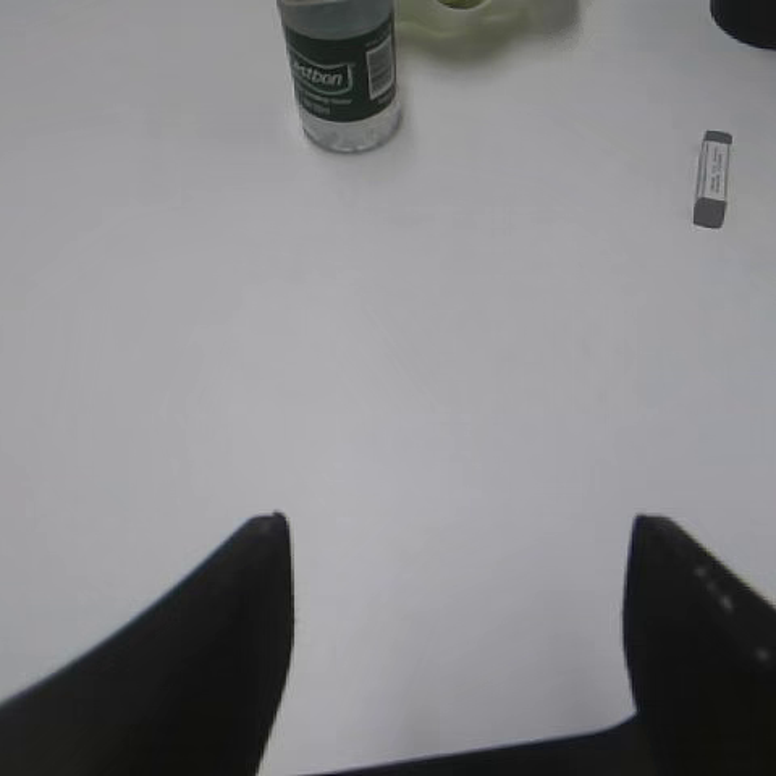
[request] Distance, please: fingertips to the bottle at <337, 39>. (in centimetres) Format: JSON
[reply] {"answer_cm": 34.3}
